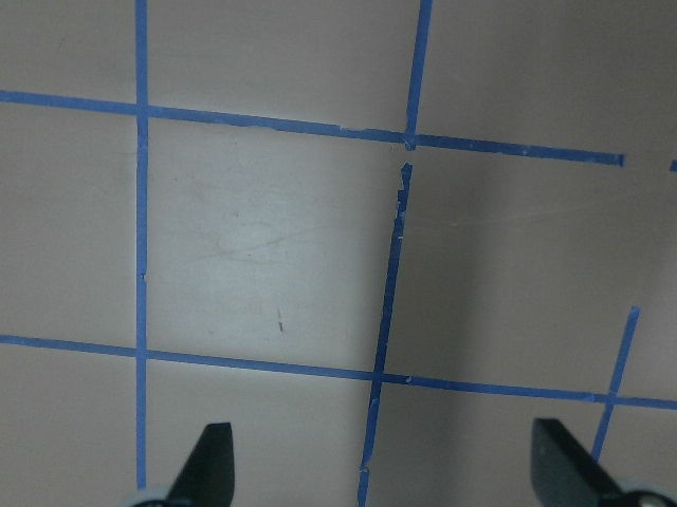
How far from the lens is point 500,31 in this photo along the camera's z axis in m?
0.415

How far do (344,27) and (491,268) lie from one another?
10.06 inches

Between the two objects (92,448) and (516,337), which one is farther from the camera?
(92,448)

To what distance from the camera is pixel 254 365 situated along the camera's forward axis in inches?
19.69

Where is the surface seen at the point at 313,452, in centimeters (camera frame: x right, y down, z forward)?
(-3.0, 21.1, 52.5)

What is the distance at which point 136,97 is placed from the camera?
43.4 cm

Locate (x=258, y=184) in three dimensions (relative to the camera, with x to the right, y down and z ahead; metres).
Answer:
(-0.076, -0.066, 0.452)

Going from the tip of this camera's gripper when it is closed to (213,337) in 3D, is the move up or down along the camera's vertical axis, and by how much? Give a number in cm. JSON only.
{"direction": "down", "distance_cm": 2.5}

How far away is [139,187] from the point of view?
0.454m

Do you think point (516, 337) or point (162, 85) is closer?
point (162, 85)

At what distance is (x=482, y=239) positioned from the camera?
1.517 ft

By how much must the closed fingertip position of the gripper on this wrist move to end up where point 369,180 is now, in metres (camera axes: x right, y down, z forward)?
(0.014, -0.127, 0.289)

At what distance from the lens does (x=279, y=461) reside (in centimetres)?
52.9

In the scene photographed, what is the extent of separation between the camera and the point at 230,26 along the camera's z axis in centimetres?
41.8

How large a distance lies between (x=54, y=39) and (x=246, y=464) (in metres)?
0.451

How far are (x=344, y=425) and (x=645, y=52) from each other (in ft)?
1.469

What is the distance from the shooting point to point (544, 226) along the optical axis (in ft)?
1.503

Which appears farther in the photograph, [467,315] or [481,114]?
[467,315]

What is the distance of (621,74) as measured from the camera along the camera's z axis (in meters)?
0.422

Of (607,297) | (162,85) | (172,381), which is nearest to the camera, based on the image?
(162,85)

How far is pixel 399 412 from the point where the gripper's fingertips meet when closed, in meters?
0.370

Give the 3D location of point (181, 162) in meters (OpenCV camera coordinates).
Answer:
(-0.146, -0.085, 0.448)

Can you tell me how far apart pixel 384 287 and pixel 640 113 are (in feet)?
0.902

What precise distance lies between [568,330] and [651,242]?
0.112 m

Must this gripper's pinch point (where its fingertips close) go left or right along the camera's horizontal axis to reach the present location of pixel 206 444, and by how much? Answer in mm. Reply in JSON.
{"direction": "left", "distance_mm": 48}

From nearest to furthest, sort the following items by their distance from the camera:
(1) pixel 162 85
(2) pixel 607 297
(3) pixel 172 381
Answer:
(1) pixel 162 85 < (2) pixel 607 297 < (3) pixel 172 381

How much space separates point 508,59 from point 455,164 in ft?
0.320
